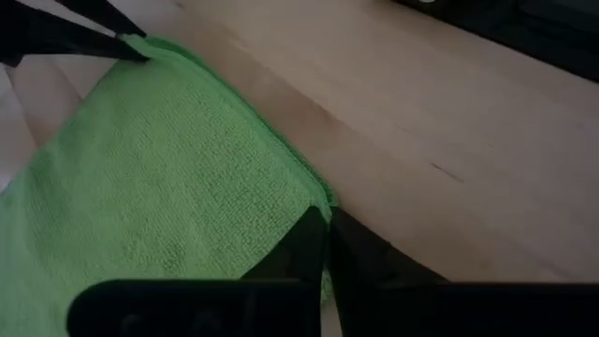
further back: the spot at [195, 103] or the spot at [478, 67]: the spot at [195, 103]
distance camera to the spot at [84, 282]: 6.9in
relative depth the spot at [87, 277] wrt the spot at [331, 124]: 1.5in
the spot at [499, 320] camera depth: 1.4in
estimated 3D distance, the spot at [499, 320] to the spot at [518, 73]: 4.3in
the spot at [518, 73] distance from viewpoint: 4.4in
